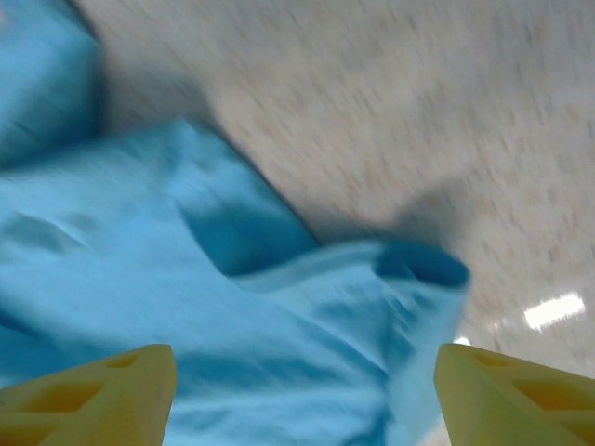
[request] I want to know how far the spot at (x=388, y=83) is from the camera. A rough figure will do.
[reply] 15 centimeters
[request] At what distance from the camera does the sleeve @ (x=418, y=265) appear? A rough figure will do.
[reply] 16 centimeters
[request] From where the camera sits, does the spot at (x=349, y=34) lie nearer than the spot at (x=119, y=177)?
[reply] yes
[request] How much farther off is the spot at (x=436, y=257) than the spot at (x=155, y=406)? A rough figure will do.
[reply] 8 centimeters
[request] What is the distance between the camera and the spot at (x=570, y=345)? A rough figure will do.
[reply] 16 centimeters
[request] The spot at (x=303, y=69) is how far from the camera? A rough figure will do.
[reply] 16 centimeters
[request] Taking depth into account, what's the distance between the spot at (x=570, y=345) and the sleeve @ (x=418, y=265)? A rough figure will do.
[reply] 7 centimeters
